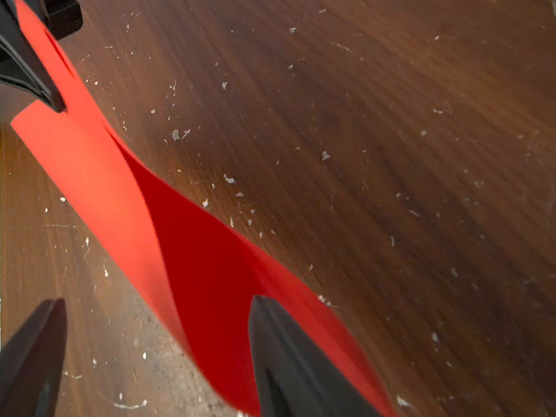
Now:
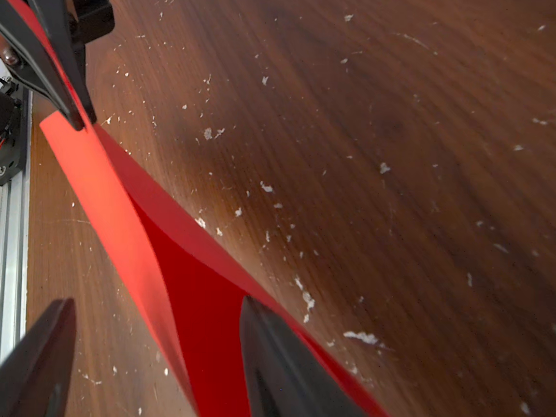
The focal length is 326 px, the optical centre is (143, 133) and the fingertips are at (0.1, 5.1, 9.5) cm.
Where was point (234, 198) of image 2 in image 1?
[201, 191]
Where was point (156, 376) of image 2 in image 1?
[135, 361]
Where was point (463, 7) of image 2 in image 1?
[380, 22]
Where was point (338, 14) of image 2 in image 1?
[284, 27]
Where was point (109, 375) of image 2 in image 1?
[89, 368]
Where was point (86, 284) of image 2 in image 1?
[63, 285]
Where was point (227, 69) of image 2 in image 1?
[190, 76]
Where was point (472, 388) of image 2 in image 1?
[397, 327]
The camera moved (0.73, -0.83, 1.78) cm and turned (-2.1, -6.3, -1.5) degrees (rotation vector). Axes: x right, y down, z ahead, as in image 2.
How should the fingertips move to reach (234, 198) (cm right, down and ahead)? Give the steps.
Match in image 1: (201, 191)
Lens distortion: small
Corrected for the turn = (201, 191) rotated by (2.1, 6.3, 1.5) degrees = (237, 182)
Disparity in y = 182 − 198 = -16 px
Pixels from centre = 182 − 133 = 49 px
Depth = (focal length × move down − pixels from centre × move ahead) / disparity = (326 × (-0.83) − 49 × 1.78) / (-16) = (-270.58 − 87.22) / (-16) = -357.8 / (-16) = 22.4 cm
Right of the camera ≈ 6.2 cm
Down from the camera ≈ 4.1 cm
Offset = (right, down, depth) − fingertips = (6.2, 4.1, 22.4) − (0.1, 5.1, 9.5) = (6.1, -1.0, 12.9) cm
Would closing now pinch that exact spot? no
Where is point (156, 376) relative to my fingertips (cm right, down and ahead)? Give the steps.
Match in image 1: (135, 361)
Lens distortion: small
Corrected for the turn = (135, 361) rotated by (2.1, 6.3, 1.5) degrees = (165, 344)
Disparity in y = 344 − 376 = -32 px
Pixels from centre = 344 − 133 = 211 px
Depth = (focal length × move down − pixels from centre × move ahead) / disparity = (326 × (-0.83) − 211 × 1.78) / (-32) = (-270.58 − 375.58) / (-32) = -646.16 / (-32) = 20.2 cm
Right of the camera ≈ 0.7 cm
Down from the camera ≈ 14.1 cm
Offset = (right, down, depth) − fingertips = (0.7, 14.1, 20.2) − (0.1, 5.1, 9.5) = (0.6, 9.0, 10.7) cm
Would closing now pinch that exact spot? no
